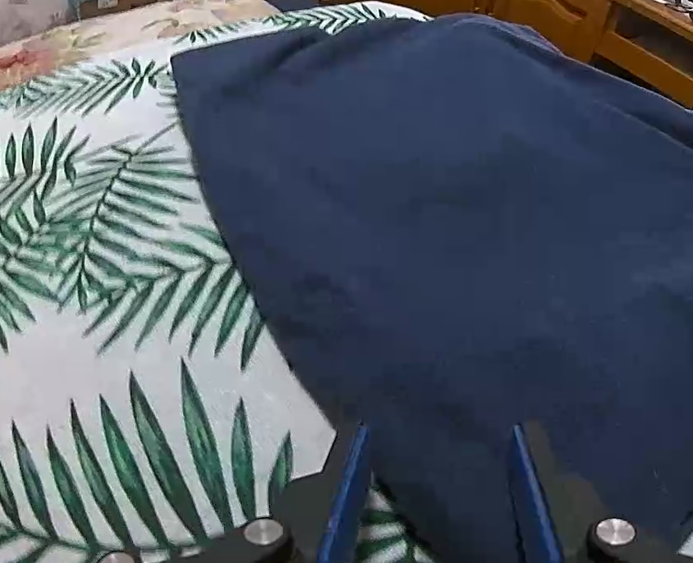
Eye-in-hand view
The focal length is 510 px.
Say the depth of pixel 411,518.
Options: 0.126 metres | 0.198 metres
0.126 metres
Say the depth of pixel 539,29.
Options: 1.171 metres | 0.615 metres | 0.323 metres | 0.170 metres
1.171 metres
Say the depth of pixel 657,431.
Options: 0.223 metres | 0.132 metres
0.132 metres
Say the depth of pixel 230,194.
Options: 0.058 metres | 0.203 metres | 0.109 metres | 0.379 metres
0.203 metres
Say the depth of pixel 62,373.
Options: 0.077 metres | 0.152 metres
0.152 metres
